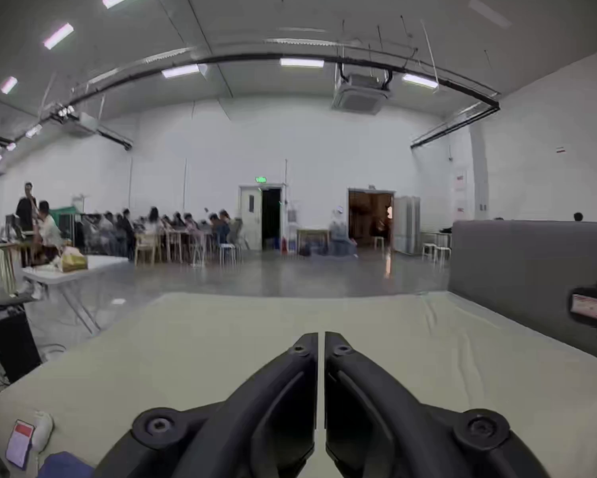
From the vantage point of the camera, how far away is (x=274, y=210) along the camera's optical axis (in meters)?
7.335

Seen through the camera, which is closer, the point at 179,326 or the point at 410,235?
the point at 179,326

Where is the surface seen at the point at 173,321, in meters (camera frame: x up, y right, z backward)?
(-0.401, -0.618, -0.968)

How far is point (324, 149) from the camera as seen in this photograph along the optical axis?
7.002 m

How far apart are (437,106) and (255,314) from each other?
351.45 inches

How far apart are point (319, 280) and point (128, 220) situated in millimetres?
4904

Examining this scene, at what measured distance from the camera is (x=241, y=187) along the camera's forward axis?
705.3cm

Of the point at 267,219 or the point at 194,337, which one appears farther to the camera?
the point at 267,219

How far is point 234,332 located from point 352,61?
4116 mm

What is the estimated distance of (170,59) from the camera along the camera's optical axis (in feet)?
13.466

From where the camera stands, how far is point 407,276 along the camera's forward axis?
3.939 meters

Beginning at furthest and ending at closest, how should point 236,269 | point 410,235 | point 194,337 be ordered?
point 410,235 > point 236,269 > point 194,337

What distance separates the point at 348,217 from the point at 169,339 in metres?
6.801

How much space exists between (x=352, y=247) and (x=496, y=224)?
5.564 m

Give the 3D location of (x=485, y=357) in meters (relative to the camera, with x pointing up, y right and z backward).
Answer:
(-0.436, 0.660, -0.554)

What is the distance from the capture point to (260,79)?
585.2 centimetres

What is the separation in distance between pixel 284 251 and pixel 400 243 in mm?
3693

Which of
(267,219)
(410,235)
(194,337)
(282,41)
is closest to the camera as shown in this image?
(194,337)

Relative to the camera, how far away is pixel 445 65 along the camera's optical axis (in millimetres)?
3880

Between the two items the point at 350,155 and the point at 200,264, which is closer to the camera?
the point at 200,264

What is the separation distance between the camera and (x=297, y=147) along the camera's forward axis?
6.970 meters

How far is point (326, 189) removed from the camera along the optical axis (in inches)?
279.45

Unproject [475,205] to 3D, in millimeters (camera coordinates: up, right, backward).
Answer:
(1093, 5824, -5920)
